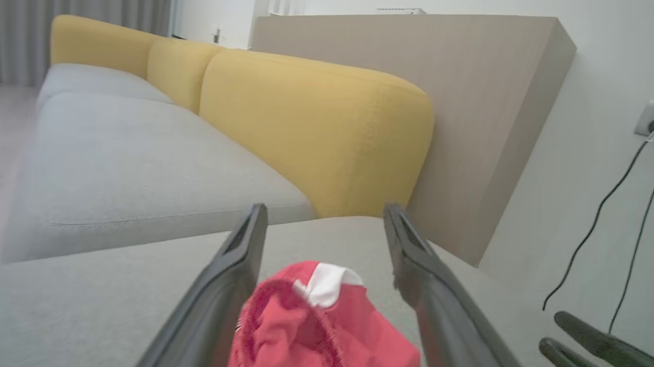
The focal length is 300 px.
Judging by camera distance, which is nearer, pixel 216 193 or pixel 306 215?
pixel 216 193

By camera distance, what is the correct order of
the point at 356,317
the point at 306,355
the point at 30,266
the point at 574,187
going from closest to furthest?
1. the point at 306,355
2. the point at 356,317
3. the point at 30,266
4. the point at 574,187

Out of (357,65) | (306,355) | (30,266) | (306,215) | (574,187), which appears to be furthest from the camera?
(357,65)

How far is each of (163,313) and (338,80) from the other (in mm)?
685

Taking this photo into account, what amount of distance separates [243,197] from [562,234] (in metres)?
0.89

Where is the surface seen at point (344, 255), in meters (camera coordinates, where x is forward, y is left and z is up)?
(0.442, -0.026, -0.107)

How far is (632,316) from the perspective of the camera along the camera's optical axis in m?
0.72

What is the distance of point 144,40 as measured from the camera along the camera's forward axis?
2.20 meters

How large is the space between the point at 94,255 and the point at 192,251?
10.1 centimetres

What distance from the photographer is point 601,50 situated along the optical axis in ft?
2.58

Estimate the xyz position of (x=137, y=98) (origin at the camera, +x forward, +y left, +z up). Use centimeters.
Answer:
(133.3, 86.4, 39.0)

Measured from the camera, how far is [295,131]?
34.58 inches

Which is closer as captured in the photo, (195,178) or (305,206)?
(195,178)

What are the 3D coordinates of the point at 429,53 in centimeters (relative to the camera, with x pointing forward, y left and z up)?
(90.9, -31.1, 39.5)

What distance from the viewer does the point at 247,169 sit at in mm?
772

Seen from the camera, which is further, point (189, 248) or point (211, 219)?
point (211, 219)

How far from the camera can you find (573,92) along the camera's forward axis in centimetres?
83.4

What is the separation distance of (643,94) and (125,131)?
4.394 feet

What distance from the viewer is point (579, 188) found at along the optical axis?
0.82 meters

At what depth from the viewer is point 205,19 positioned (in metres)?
2.24

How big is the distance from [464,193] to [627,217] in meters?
0.40

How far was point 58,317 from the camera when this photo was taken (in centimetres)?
22.8

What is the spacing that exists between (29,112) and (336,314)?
2.59 m
